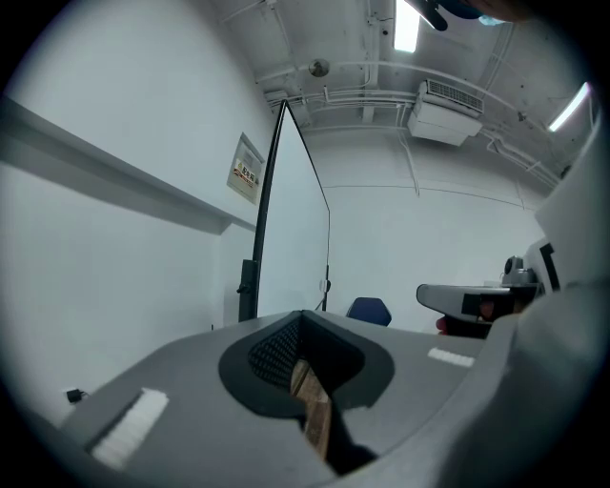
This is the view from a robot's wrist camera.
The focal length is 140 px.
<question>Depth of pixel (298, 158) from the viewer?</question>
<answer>551 millimeters</answer>
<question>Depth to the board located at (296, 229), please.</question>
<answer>544 millimeters</answer>
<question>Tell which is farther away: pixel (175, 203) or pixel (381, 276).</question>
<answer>pixel (381, 276)</answer>
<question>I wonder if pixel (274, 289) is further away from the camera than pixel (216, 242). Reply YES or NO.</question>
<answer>NO</answer>
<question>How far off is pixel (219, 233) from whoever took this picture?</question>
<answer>1084 millimeters</answer>
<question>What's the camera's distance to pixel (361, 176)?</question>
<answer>1718 millimeters</answer>
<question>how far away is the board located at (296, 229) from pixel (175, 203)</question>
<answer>779 millimeters</answer>
